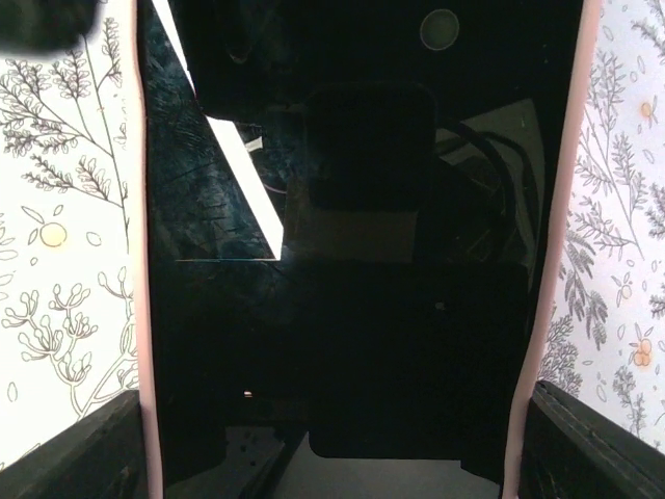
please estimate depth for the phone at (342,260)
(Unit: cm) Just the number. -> 7.9
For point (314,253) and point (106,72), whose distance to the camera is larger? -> point (106,72)
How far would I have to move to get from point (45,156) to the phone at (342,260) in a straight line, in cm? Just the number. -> 14.5
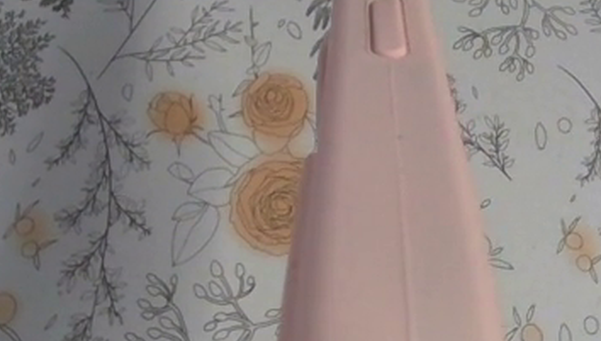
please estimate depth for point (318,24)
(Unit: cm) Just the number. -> 30.3
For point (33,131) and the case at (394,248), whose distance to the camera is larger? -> point (33,131)
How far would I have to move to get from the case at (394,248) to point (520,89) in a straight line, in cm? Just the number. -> 25.2
